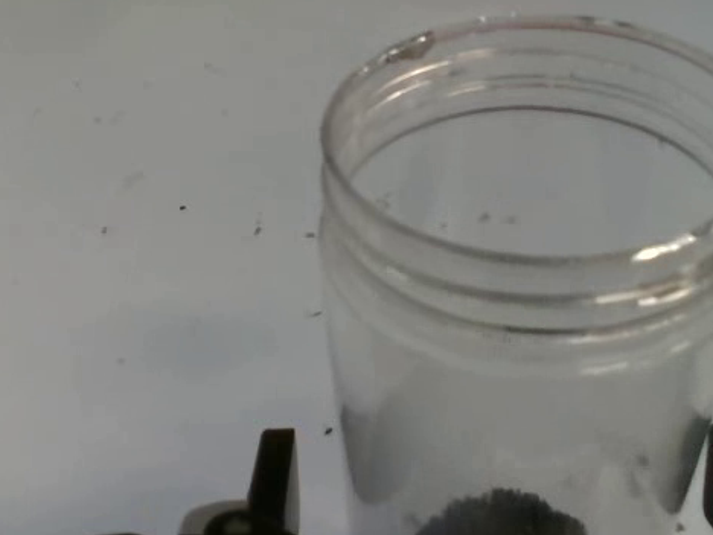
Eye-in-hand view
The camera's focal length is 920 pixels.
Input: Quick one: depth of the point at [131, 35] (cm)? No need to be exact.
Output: 55 cm
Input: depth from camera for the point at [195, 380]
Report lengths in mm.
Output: 343 mm
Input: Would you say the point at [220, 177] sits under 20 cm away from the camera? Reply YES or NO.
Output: NO
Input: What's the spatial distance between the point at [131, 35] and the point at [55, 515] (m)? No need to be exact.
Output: 0.34 m
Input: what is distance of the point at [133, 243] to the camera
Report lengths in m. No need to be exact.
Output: 0.41 m
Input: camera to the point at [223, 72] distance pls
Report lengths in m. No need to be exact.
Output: 0.52 m
